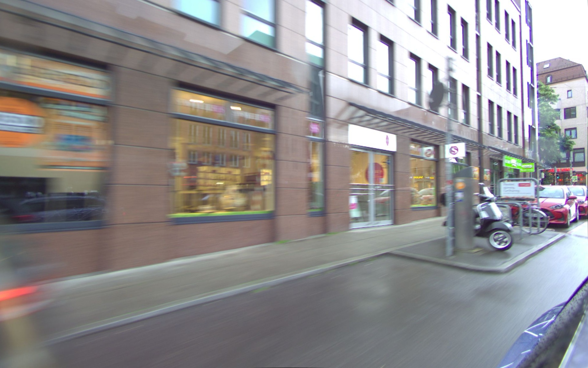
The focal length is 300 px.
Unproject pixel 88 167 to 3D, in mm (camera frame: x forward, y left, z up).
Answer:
(5085, 3373, 206)

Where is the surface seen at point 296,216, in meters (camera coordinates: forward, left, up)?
(7.78, -0.17, -0.88)

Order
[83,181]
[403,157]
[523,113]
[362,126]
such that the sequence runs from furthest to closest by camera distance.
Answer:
[523,113] → [403,157] → [362,126] → [83,181]

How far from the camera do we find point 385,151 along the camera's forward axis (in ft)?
35.2

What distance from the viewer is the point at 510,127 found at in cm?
2044

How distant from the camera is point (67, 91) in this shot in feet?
16.0

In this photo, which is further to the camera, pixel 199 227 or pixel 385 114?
pixel 385 114

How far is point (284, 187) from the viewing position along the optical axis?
753 cm

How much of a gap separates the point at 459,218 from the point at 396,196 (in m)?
4.41

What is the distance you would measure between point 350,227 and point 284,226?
101 inches

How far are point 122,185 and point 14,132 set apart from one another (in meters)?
1.61

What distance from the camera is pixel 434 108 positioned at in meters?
13.5

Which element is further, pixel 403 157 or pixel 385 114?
pixel 403 157

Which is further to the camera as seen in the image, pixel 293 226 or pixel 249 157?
pixel 249 157

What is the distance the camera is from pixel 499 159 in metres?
18.9

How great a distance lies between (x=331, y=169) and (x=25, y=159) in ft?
22.2

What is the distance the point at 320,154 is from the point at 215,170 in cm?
2845

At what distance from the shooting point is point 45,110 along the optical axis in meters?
4.71

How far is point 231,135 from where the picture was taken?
12008 mm

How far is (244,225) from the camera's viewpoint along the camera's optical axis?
693cm

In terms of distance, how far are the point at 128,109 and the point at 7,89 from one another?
1.57 meters

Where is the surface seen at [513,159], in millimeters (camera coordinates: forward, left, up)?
(17893, -13153, 1221)

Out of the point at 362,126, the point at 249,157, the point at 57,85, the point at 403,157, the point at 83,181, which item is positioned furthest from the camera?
the point at 249,157
